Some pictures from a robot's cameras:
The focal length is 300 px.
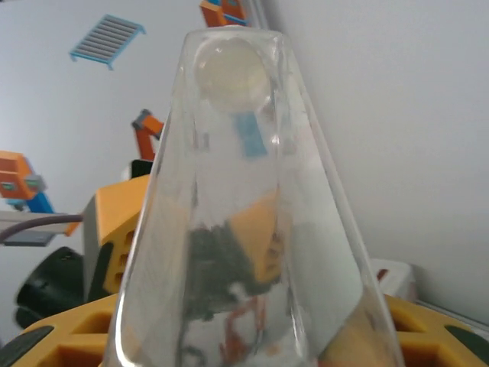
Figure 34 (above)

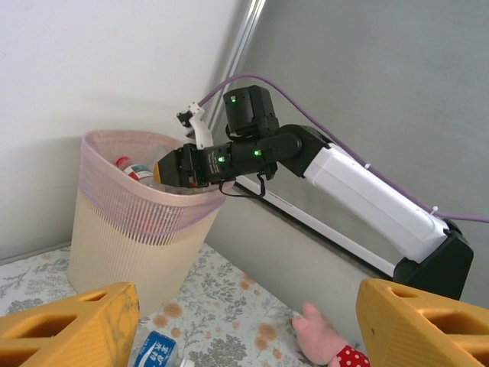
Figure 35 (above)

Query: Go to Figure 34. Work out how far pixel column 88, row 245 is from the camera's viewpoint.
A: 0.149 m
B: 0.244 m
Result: A
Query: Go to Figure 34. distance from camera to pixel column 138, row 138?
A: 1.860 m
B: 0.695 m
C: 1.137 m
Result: B
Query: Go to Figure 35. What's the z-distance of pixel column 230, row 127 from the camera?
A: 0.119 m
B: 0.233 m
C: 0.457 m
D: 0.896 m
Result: C
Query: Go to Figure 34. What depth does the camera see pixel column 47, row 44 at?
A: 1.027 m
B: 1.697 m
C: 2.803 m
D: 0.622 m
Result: D
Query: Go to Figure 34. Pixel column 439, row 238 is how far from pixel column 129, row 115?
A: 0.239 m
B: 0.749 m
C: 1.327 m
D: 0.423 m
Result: B
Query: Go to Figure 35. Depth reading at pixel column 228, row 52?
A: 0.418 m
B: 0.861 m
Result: B
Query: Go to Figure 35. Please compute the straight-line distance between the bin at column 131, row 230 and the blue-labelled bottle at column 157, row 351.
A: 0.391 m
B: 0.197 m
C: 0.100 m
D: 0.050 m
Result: B
